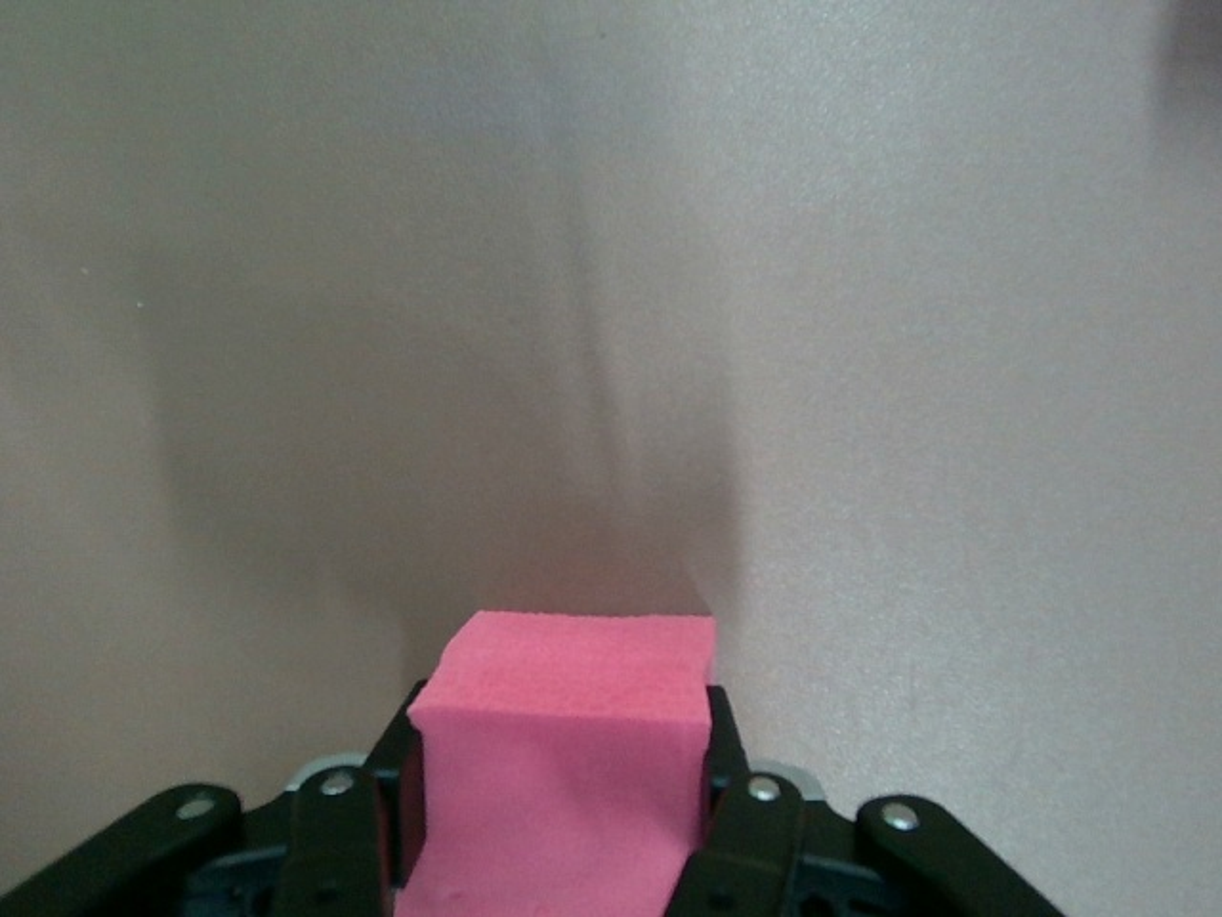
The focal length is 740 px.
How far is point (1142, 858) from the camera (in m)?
0.18
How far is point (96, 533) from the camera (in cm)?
19.4
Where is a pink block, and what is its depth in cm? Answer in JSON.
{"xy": [562, 725], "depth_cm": 12.7}
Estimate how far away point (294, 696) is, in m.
0.19
